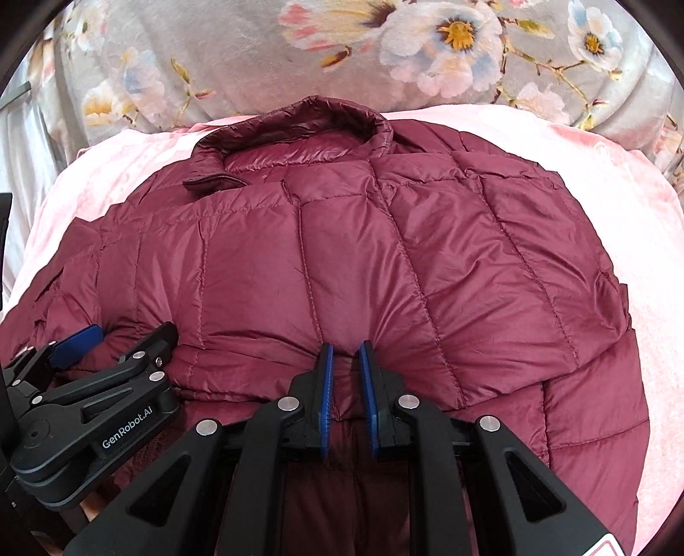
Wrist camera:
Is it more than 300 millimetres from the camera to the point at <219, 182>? nope
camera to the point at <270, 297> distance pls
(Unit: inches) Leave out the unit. 5
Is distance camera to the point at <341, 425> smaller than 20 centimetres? yep
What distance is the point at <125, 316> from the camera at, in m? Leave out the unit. 0.14
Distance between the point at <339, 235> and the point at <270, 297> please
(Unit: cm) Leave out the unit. 5
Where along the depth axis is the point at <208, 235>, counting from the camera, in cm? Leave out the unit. 16
